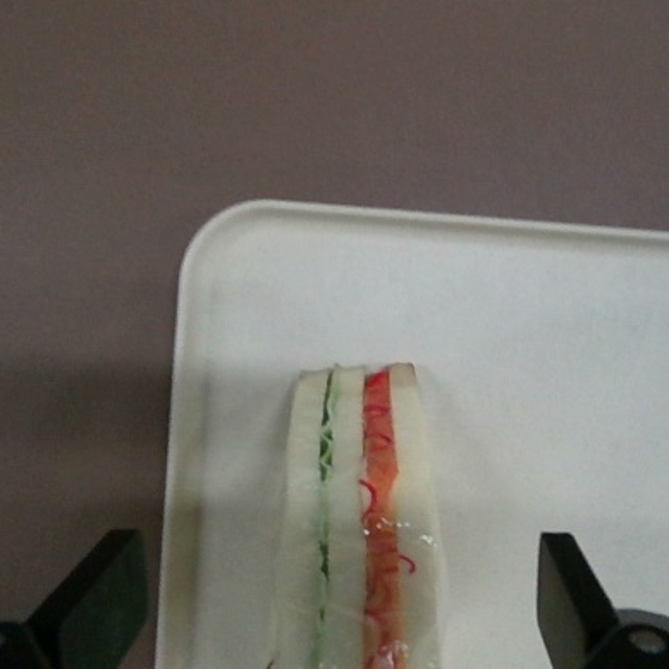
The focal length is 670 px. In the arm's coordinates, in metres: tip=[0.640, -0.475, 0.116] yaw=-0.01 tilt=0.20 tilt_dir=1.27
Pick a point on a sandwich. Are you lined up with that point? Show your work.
Sandwich: pixel (367, 576)
Going straight down, the gripper lands at: (349, 488)
Offset right in the picture ≈ 0.006 m
Offset up in the picture ≈ -0.022 m
Picture right, in the arm's axes = (cos(yaw), sin(yaw)) = (cos(-0.01), sin(-0.01)) = (1.000, -0.010)
Picture up, in the arm's axes = (-sin(yaw), cos(yaw)) = (0.010, 1.000)
Move = offset right * picture right + offset up * picture up = 0.006 * (1.000, -0.010) + (-0.022) * (0.010, 1.000) = (0.006, -0.022) m
Goal = tip + move = (0.640, -0.475) + (0.006, -0.022) = (0.646, -0.497) m
Length of the move = sqrt(0.006^2 + (-0.022)^2) = 0.023 m
Lined up (within 0.02 m)? 0.023 >= 0.02, so no
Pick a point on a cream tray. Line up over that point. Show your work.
Cream tray: pixel (668, 387)
Going straight down, the gripper lands at: (349, 488)
Offset right in the picture ≈ 0.136 m
Offset up in the picture ≈ 0.028 m
Picture right, in the arm's axes = (cos(yaw), sin(yaw)) = (cos(-0.01), sin(-0.01)) = (1.000, -0.010)
Picture up, in the arm's axes = (-sin(yaw), cos(yaw)) = (0.010, 1.000)
Move = offset right * picture right + offset up * picture up = 0.136 * (1.000, -0.010) + 0.028 * (0.010, 1.000) = (0.136, 0.027) m
Goal = tip + move = (0.640, -0.475) + (0.136, 0.027) = (0.776, -0.448) m
Length of the move = sqrt(0.136^2 + 0.027^2) = 0.139 m
Already lined up (within 0.02 m)? 0.139 >= 0.02, so no
